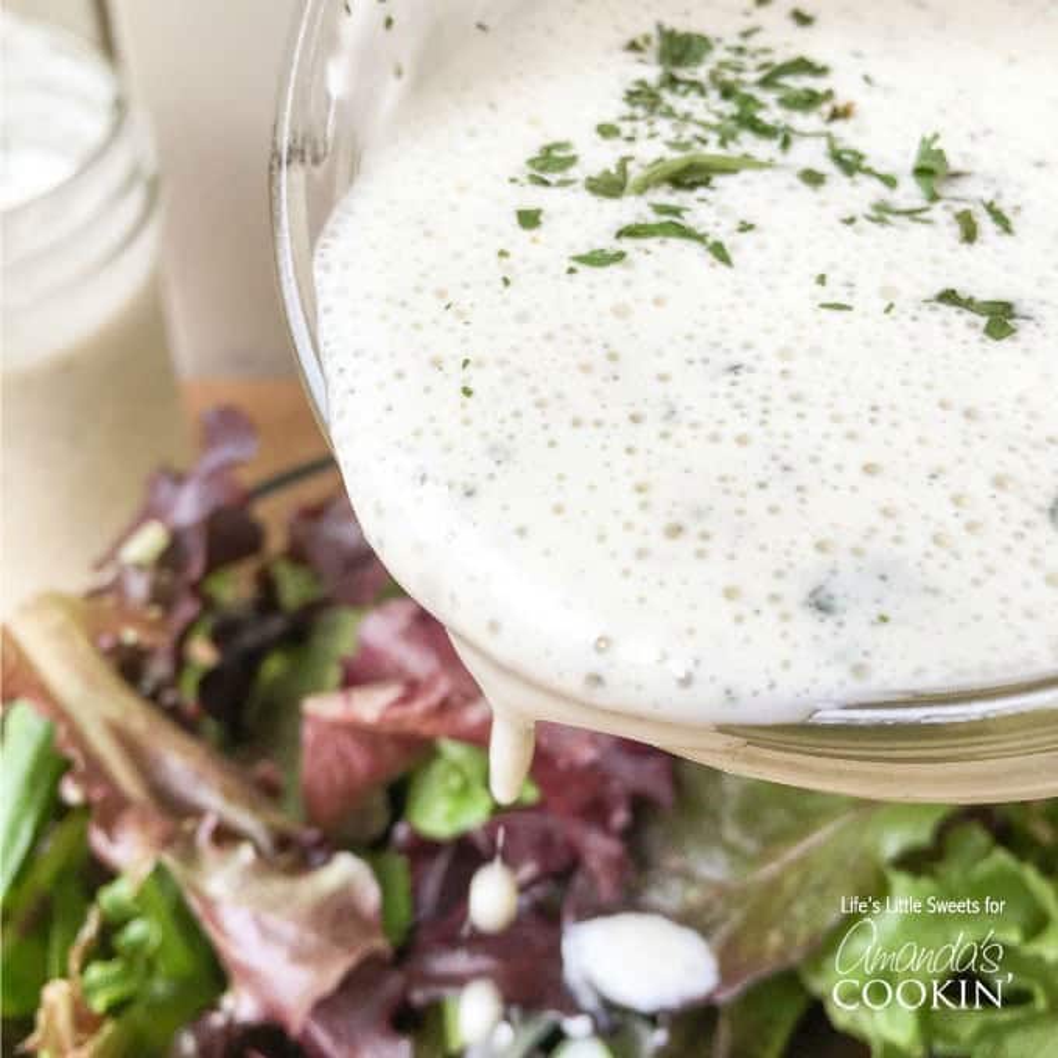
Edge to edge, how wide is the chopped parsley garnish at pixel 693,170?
0.3 cm.
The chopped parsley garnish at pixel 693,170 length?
1.2 cm.
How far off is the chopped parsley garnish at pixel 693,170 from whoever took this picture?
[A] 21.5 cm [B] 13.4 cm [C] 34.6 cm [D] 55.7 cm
A
